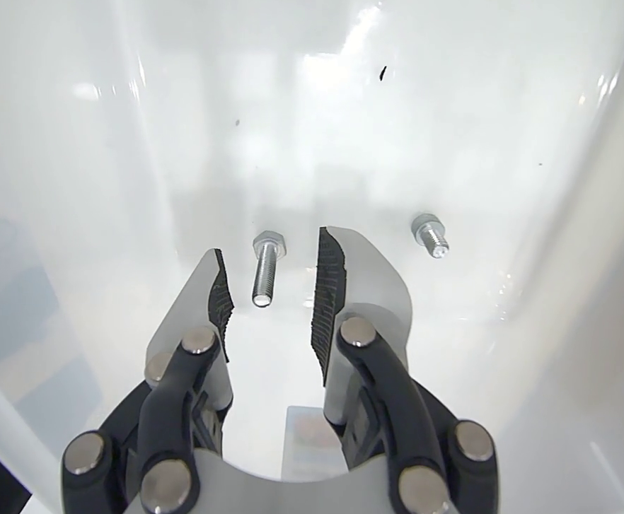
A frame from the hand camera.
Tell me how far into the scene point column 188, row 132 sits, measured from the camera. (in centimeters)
13.1 cm
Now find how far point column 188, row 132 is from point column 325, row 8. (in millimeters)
66 mm
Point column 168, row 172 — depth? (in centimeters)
14.1 cm
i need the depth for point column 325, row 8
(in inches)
4.3 in
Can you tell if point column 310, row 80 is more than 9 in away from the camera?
no
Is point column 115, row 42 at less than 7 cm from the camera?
no
